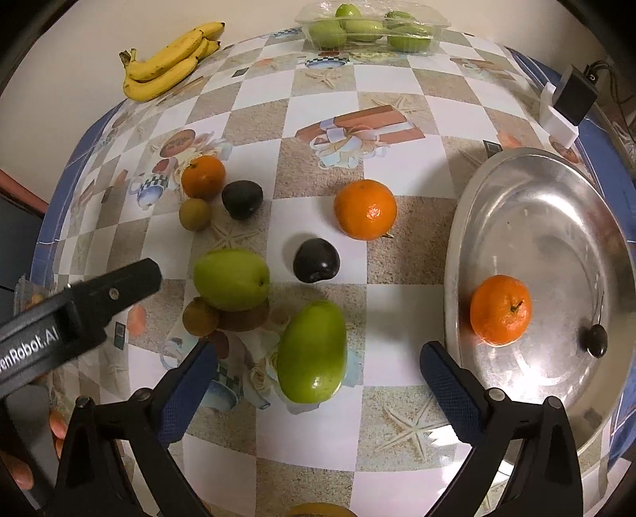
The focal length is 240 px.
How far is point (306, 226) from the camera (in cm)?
16.1
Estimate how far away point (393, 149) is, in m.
0.163
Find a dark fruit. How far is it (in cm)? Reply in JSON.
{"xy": [317, 261], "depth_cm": 13.4}
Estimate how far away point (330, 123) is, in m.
0.178
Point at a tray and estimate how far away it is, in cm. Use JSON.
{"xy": [515, 208], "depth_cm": 13.3}
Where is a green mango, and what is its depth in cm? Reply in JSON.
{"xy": [312, 345], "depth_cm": 11.4}
